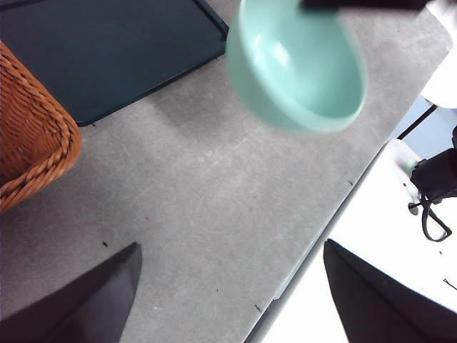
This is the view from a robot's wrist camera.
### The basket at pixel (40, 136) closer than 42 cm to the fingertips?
Yes.

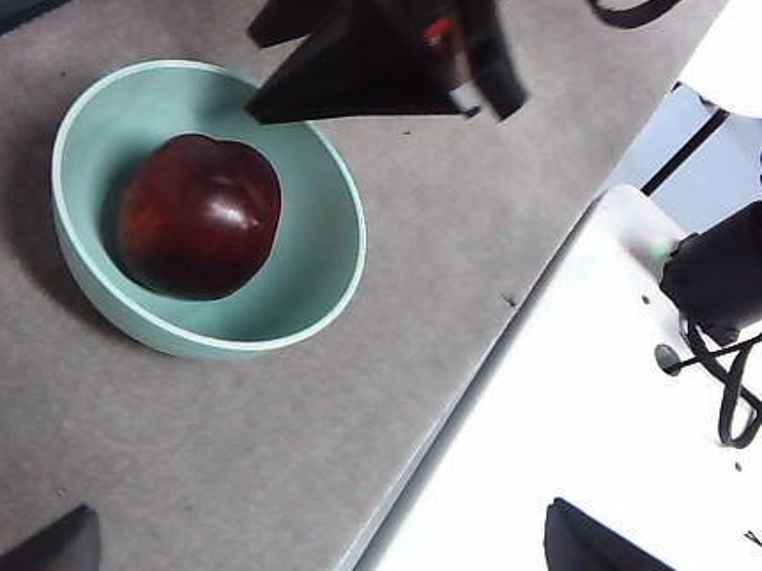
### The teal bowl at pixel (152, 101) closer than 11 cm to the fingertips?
No.

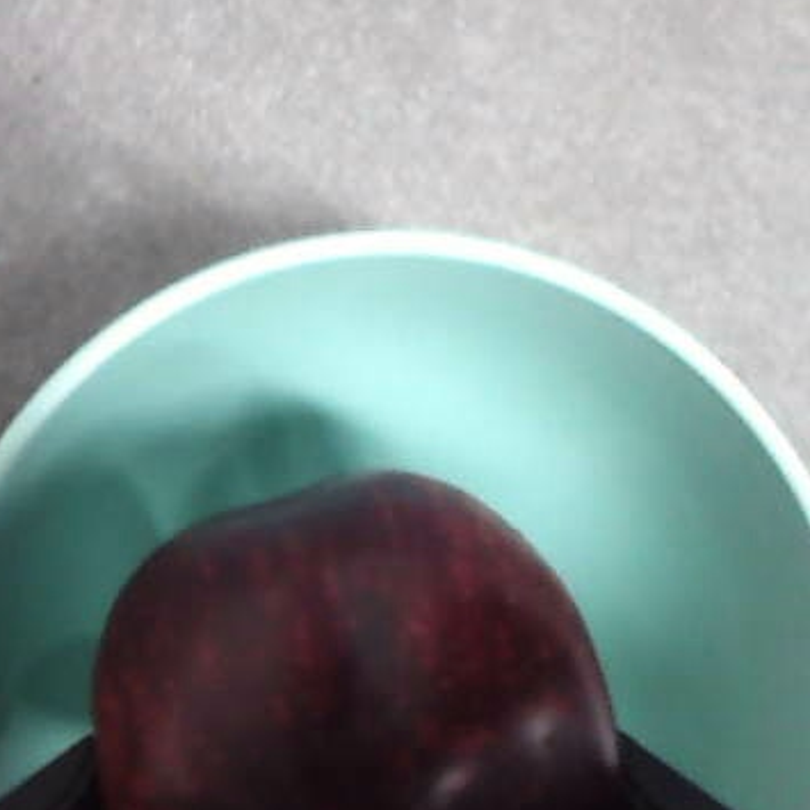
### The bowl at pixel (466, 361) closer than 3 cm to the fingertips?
No.

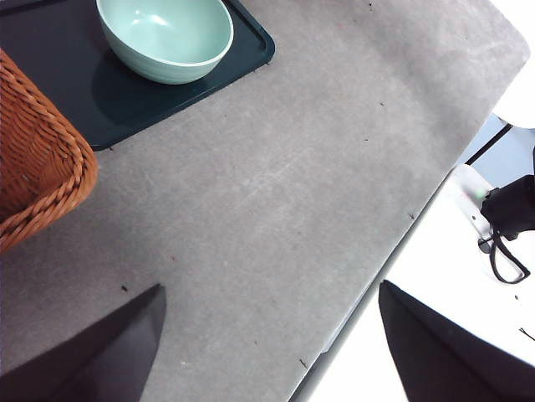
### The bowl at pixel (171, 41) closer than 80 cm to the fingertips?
Yes.

